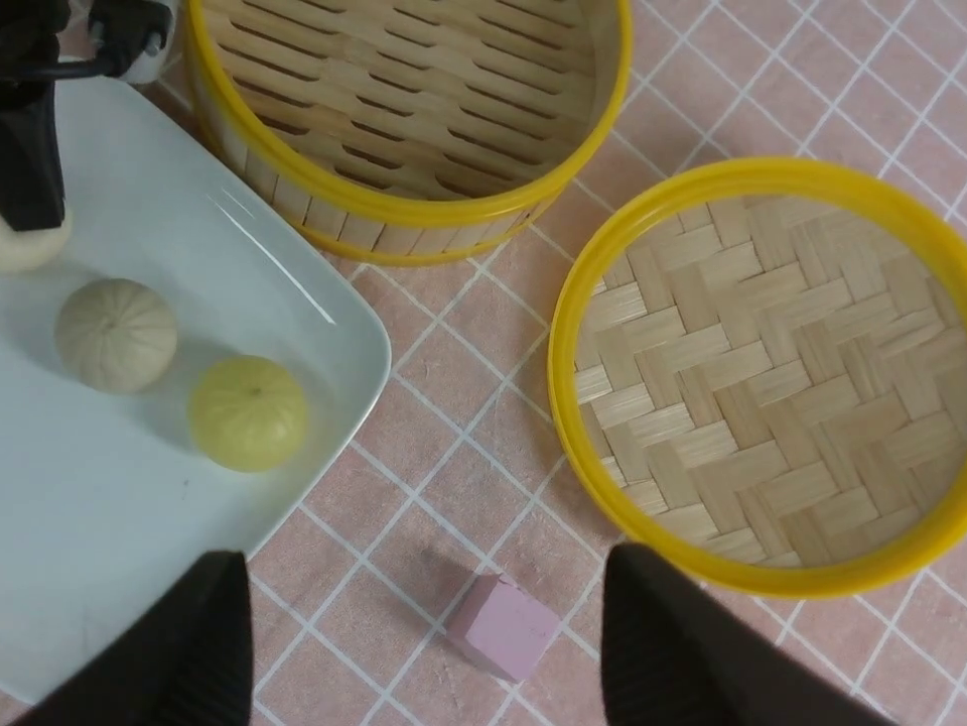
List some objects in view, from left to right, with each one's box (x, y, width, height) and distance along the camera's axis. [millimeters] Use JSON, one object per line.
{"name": "bamboo steamer basket", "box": [186, 0, 445, 265], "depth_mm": 471}
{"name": "pink cube", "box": [447, 574, 113, 108], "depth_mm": 414}

